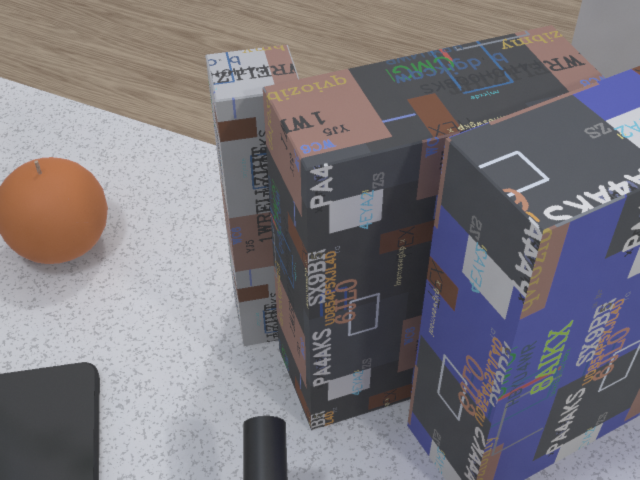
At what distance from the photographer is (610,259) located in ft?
1.140

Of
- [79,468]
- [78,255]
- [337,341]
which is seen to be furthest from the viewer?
[78,255]

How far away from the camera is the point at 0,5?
6.801ft

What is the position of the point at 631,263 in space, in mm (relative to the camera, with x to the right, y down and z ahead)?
(133, 10, 360)

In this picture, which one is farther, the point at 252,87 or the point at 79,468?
the point at 79,468

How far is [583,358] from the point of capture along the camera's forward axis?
0.403 m

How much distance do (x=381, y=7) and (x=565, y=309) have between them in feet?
5.924

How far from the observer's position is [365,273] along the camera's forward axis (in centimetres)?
41.3

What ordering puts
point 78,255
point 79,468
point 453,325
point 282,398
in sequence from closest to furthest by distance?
point 453,325 < point 79,468 < point 282,398 < point 78,255

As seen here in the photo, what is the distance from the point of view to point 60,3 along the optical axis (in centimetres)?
207.8

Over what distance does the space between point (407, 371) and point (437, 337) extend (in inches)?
3.06

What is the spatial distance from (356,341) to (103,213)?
222mm

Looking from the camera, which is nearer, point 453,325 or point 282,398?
point 453,325

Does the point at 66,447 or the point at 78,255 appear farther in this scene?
the point at 78,255

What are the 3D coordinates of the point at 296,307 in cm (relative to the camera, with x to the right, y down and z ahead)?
(-1.2, 3.6, 44.8)

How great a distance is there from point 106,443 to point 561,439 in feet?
0.855

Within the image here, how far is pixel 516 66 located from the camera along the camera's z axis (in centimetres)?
40.1

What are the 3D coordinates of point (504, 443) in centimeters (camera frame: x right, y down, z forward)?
(9.3, 10.3, 42.5)

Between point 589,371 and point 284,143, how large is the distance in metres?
0.189

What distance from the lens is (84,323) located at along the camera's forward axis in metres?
0.557

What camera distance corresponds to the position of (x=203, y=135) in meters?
1.724

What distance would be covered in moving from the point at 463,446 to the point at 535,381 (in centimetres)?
6.7

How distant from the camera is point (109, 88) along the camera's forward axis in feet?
6.024
